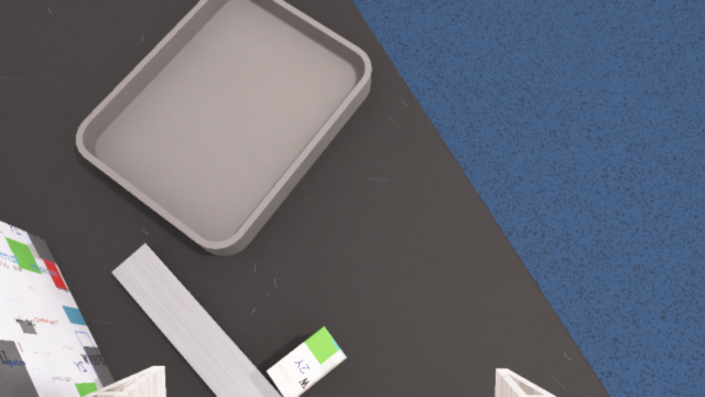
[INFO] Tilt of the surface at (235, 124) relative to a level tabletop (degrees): 0
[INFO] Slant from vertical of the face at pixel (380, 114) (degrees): 90
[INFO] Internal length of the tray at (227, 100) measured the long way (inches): 7
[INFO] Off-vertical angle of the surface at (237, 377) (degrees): 90
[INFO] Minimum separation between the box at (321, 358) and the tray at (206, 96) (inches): 3
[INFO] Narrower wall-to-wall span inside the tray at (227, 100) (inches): 5
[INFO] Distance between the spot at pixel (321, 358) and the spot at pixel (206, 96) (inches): 9
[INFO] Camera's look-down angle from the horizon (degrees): 72
